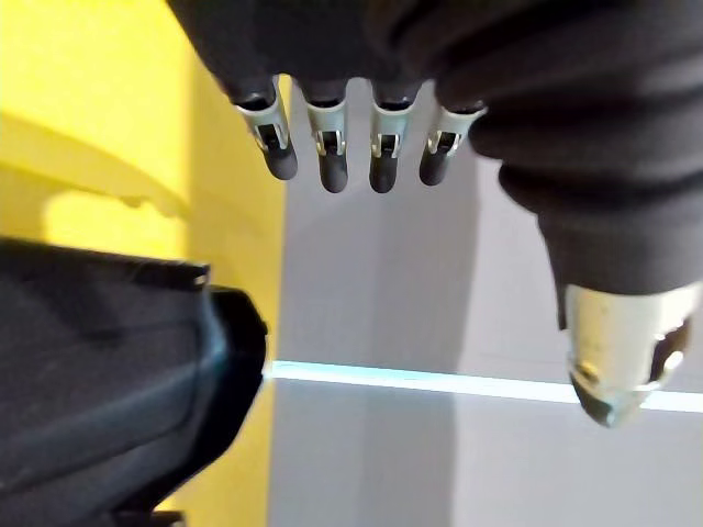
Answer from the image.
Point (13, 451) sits 11.4 cm from the camera.
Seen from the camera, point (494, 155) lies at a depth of 7.0 cm.
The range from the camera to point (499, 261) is 58.8 cm.
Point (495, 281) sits 58.9 cm from the camera.
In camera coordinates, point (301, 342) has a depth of 61.7 cm.
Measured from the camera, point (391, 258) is 60.2 cm away.
